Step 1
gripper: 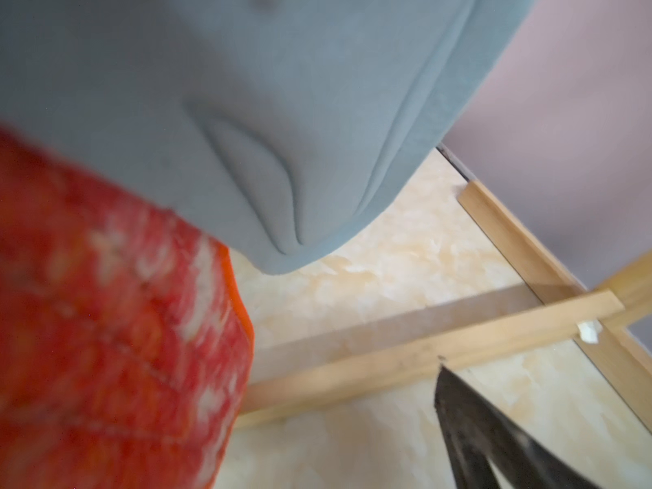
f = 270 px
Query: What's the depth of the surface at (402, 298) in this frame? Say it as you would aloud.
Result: twenty-two centimetres
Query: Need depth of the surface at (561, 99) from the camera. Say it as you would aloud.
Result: thirty-one centimetres
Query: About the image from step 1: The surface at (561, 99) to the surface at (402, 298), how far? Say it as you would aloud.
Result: twenty-eight centimetres
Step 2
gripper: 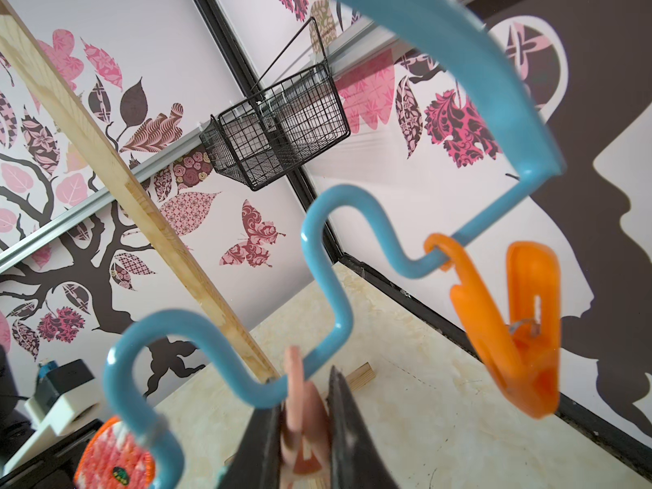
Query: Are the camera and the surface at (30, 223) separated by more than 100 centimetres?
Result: no
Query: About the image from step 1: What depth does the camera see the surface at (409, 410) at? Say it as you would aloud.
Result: seventeen centimetres
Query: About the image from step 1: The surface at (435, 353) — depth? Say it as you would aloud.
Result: sixteen centimetres
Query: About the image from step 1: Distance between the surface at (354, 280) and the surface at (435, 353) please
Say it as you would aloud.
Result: eight centimetres
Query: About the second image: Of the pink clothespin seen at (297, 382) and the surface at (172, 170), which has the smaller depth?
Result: the pink clothespin seen at (297, 382)
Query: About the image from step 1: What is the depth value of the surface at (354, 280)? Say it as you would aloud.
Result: twenty-three centimetres
